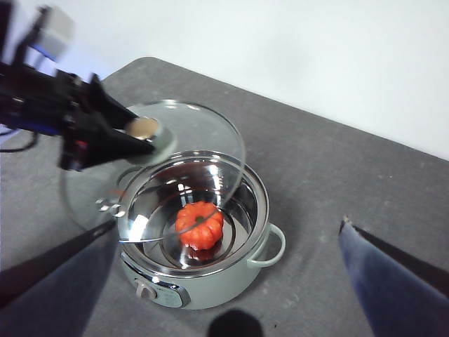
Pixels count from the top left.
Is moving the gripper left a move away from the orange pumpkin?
No
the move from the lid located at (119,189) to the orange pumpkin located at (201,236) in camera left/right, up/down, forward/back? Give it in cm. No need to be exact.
14 cm right, 8 cm down, 1 cm back
